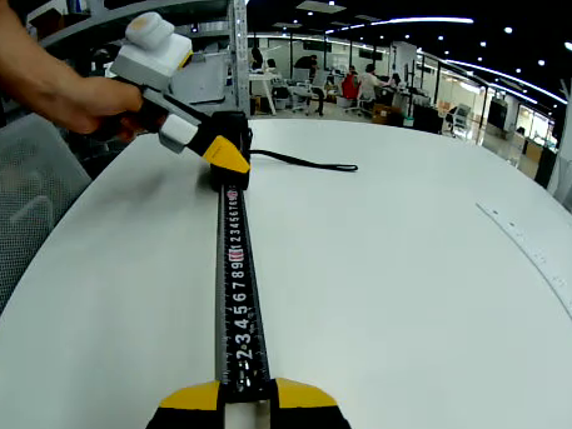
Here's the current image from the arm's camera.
| the spot at (63, 220) depth | 24.5 centimeters |
| measured depth of the spot at (327, 300) | 17.1 centimeters |
| Distance (the spot at (115, 109), the spot at (63, 220)) | 16.2 centimeters |
| the spot at (382, 399)/the spot at (357, 283) farther from lens | The spot at (357, 283) |
